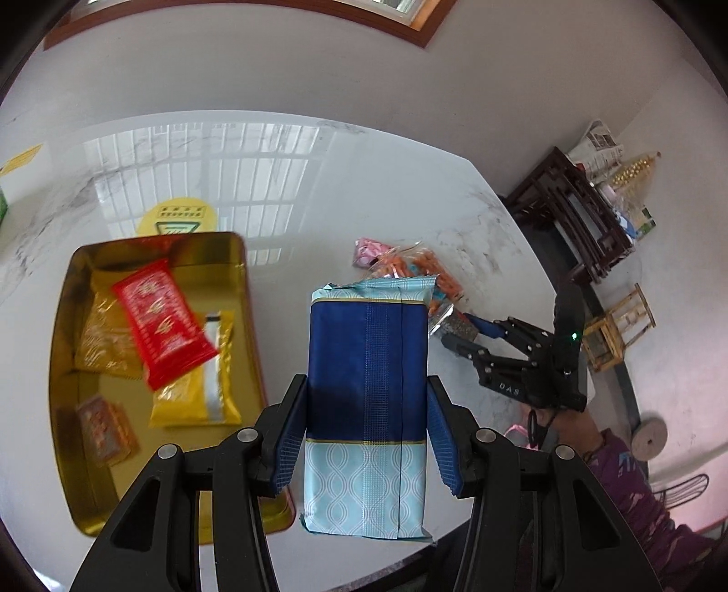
Relative to the camera, point (326, 359) sits at a depth of 11.2 cm.
Measured from the camera, point (338, 180) is 39.1 cm away.
In this image, the depth of point (330, 546) is roughly 16.9 cm.
Point (491, 314) appears at a camera distance of 38.6 cm.
The 3D distance between point (326, 359) and point (481, 309) comes to 32.5 cm.
The 3D distance between point (338, 180) and point (330, 546) comes to 45.0 cm.
Relative to the camera, point (462, 514) sits at a depth of 22.3 cm.
